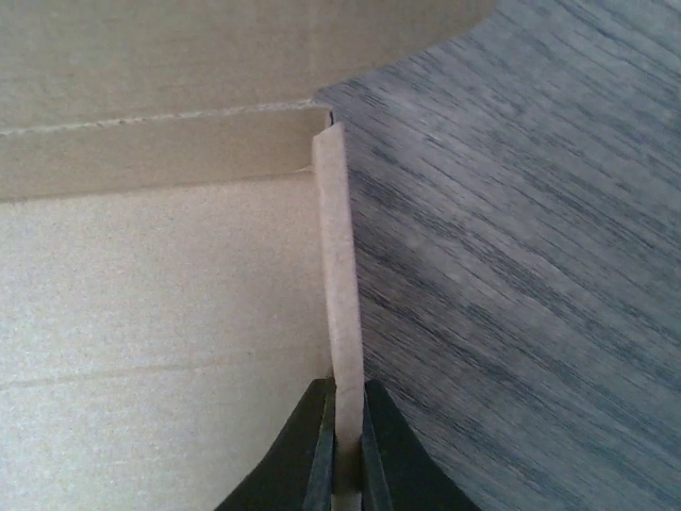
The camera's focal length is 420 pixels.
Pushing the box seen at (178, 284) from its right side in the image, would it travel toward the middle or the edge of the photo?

The edge.

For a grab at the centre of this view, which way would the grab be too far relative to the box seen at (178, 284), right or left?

Right.

